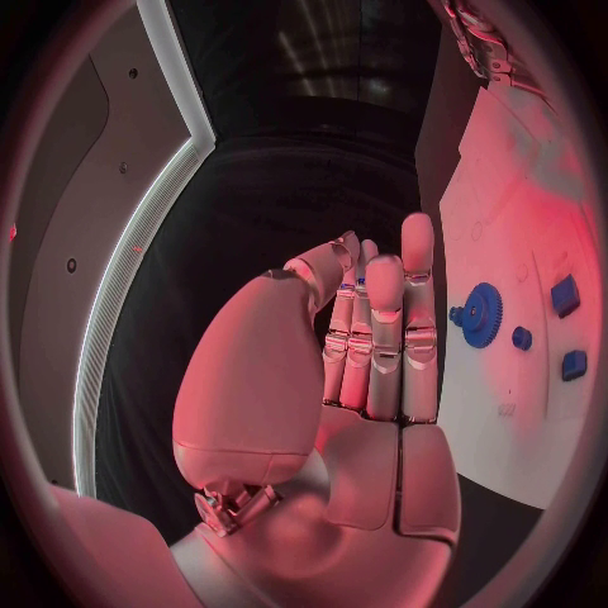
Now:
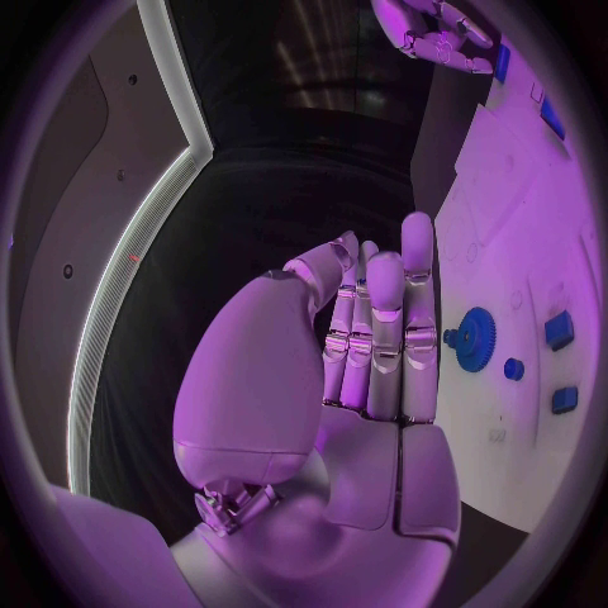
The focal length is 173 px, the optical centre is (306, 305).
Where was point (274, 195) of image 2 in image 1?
[277, 183]
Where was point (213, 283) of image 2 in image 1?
[217, 271]
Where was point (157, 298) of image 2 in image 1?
[162, 288]
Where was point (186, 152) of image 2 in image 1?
[189, 143]
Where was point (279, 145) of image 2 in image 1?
[282, 134]
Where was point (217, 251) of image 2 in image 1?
[221, 240]
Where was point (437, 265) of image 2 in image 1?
[442, 247]
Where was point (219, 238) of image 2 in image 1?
[223, 227]
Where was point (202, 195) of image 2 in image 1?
[205, 186]
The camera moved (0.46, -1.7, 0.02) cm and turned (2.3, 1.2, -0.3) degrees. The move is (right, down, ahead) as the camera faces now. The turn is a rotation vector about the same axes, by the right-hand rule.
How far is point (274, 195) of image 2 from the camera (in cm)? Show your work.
Match in image 1: (277, 183)
Lens distortion: too large to triangulate
Estimated depth: about 91.0 cm
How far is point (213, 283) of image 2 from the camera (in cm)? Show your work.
Match in image 1: (217, 271)
Lens distortion: too large to triangulate
Estimated depth: about 79.7 cm
